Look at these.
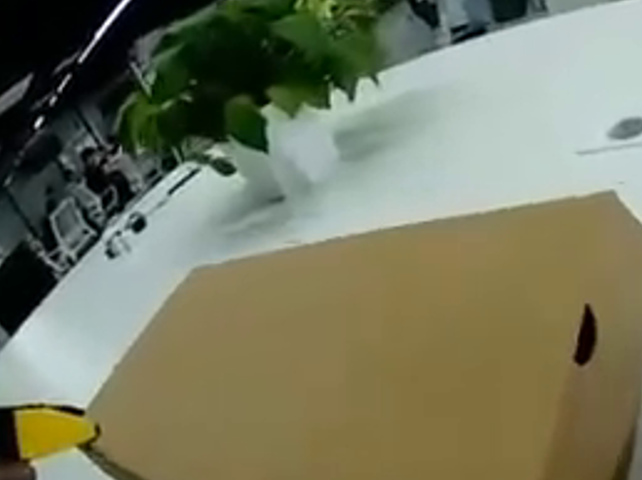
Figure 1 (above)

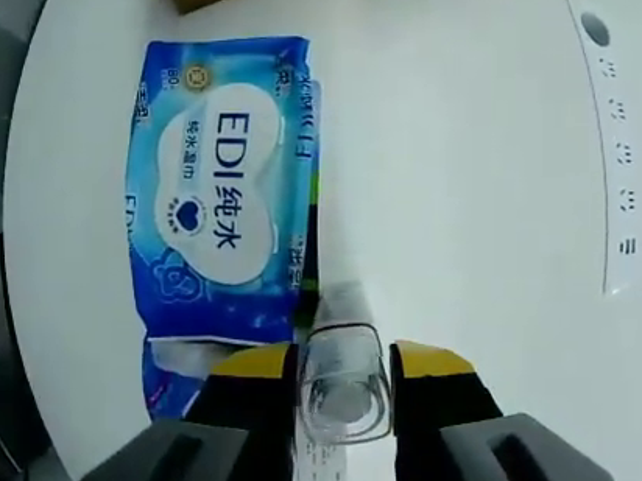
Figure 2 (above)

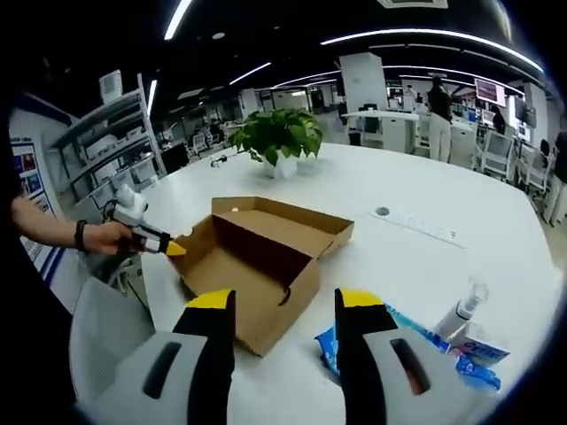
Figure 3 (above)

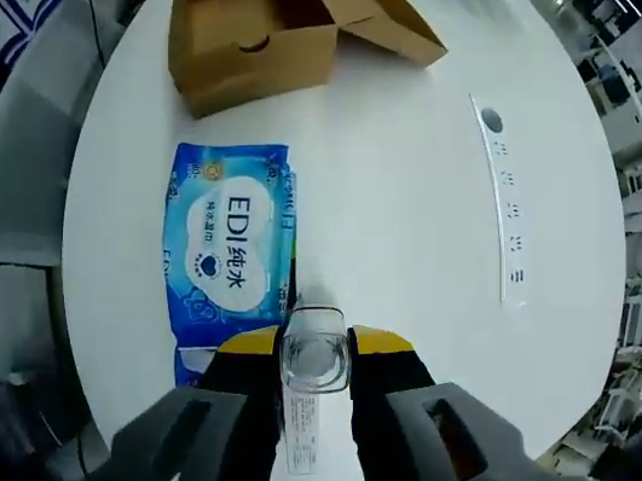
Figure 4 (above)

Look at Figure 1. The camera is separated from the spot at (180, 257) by eighty-three centimetres.
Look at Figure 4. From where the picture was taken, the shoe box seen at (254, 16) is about twenty-five centimetres away.
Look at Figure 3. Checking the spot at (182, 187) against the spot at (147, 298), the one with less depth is the spot at (147, 298).
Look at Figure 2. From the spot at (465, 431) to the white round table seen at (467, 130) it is nineteen centimetres.
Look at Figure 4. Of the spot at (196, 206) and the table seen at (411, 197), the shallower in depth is the spot at (196, 206).
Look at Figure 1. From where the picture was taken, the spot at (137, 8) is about five hundred seventy-seven centimetres away.
